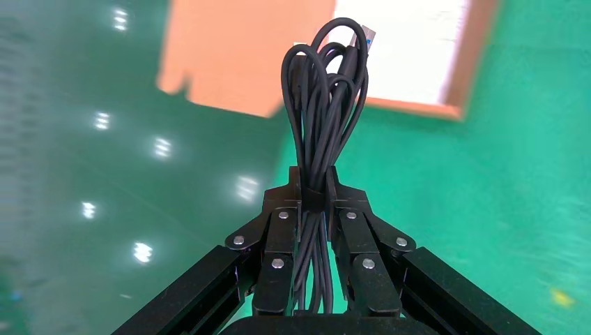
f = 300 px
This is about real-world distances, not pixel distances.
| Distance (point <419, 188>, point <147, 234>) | 50 cm |
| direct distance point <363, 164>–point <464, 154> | 11 cm |
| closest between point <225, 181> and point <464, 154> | Point <464, 154> |
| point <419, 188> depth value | 34 cm |
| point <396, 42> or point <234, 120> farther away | Point <234, 120> |
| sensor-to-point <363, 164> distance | 36 cm |
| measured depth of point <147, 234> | 58 cm |
